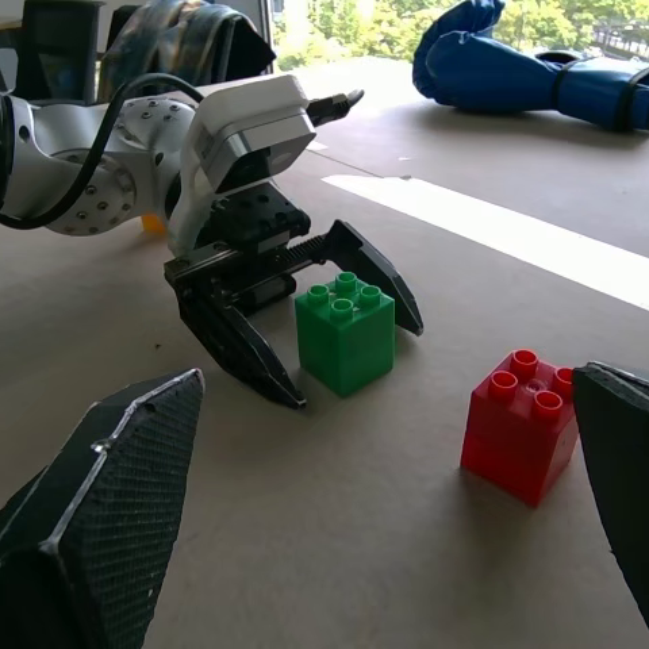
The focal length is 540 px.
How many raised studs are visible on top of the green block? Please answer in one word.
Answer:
Four
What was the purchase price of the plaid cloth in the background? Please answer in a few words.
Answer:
The photo cannot show that.
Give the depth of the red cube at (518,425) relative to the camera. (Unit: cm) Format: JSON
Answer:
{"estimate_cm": 17.6}
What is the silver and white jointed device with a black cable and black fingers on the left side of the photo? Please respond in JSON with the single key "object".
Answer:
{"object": "robot arm"}
